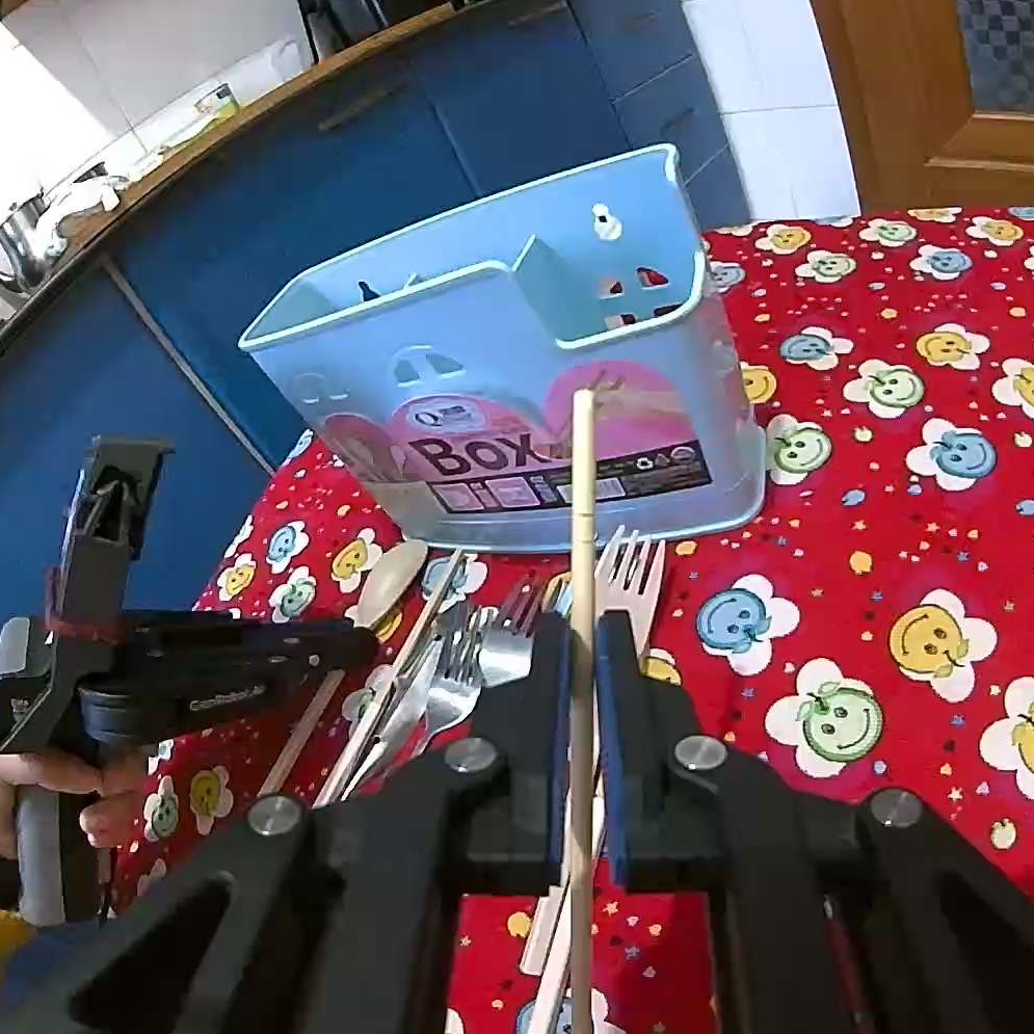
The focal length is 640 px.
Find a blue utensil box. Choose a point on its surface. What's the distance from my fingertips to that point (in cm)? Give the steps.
Where the fingertips would meet: pixel (581, 646), depth ≈ 12.9 cm
Blue utensil box: pixel (513, 415), depth ≈ 22.8 cm
Ahead = object depth − fingertip depth = 22.8 − 12.9 = 9.9 cm
Right of the fingertips ≈ -2.3 cm
Down from the fingertips ≈ -5.7 cm
Straight-line distance = √(ahead² + right² + down²) = √(9.9² + (-2.3)² + (-5.7)²) = 11.7 cm
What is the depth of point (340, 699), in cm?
27.9
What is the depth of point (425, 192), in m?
0.796
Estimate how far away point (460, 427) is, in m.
0.237
